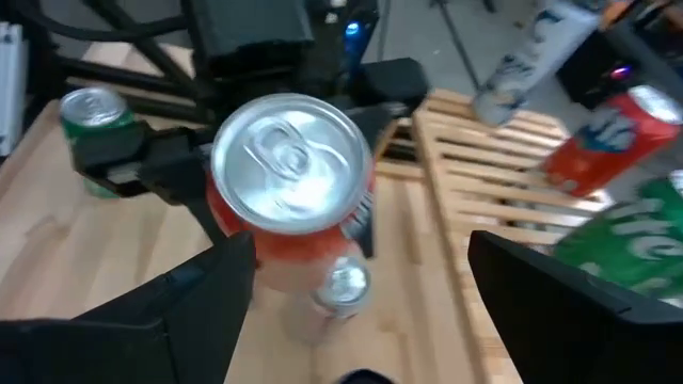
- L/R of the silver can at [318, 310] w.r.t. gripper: left
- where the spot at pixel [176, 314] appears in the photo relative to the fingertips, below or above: below
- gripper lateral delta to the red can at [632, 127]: right: 27.0 centimeters
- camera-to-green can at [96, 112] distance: 33.8 centimeters
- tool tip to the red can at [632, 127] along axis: 23.4 centimeters
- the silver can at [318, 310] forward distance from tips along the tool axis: 15.3 centimeters
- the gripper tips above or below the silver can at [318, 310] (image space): above
